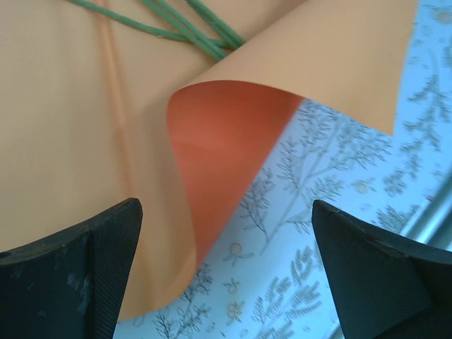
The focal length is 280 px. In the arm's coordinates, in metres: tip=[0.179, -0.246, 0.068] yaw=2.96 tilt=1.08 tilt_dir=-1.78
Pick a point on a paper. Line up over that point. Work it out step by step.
Paper: pixel (87, 143)
Where the gripper would land: (223, 211)
Gap right in the picture ≈ -0.105 m
Gap up in the picture ≈ 0.051 m
Picture right, in the arm's axes = (cos(yaw), sin(yaw)) = (cos(2.96), sin(2.96)) = (-0.984, 0.181)
Picture up, in the arm's axes = (-sin(yaw), cos(yaw)) = (-0.181, -0.984)
Move = gap right · picture right + gap up · picture up = -0.105 · (-0.984, 0.181) + 0.051 · (-0.181, -0.984) = (0.094, -0.069) m
Goal = tip + move = (0.179, -0.246) + (0.094, -0.069) = (0.273, -0.315) m
Length of the move = √(0.094² + (-0.069)²) = 0.117 m
Lined up before moving (within 0.02 m)? 0.117 ≥ 0.02, so no
